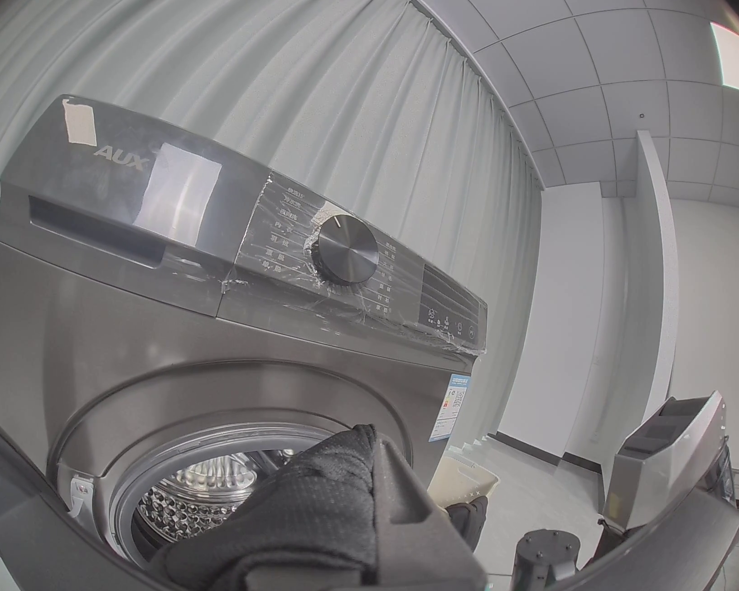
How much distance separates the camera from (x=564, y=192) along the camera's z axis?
2.210 m

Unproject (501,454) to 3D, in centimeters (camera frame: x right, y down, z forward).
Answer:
(115.2, 135.1, 160.4)

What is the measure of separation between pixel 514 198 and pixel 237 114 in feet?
6.805

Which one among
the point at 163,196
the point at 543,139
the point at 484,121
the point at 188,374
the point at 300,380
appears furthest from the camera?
the point at 543,139

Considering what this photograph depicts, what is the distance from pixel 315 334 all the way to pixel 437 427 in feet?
0.847

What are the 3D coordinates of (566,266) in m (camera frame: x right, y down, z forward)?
(2.028, -0.329, 2.004)

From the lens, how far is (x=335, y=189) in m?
0.795

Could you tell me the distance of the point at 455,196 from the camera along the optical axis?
1199mm

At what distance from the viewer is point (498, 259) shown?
61.02 inches

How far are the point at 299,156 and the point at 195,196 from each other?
706 millimetres

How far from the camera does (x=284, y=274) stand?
0.168m

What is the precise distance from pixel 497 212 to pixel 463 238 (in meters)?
0.562

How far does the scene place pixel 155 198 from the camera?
4.44 inches

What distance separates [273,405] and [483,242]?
5.006ft

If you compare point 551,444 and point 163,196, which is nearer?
point 163,196

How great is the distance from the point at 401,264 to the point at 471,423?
6.135 feet

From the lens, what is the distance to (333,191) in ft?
2.590

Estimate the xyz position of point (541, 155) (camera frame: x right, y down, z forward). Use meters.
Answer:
(1.901, -1.568, 2.040)

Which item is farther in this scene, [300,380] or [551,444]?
[551,444]

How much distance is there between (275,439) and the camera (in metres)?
0.181

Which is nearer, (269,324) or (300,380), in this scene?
(269,324)

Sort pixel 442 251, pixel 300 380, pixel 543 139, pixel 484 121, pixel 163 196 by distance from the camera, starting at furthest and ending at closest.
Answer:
pixel 543 139
pixel 484 121
pixel 442 251
pixel 300 380
pixel 163 196

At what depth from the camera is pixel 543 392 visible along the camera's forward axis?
70.54 inches
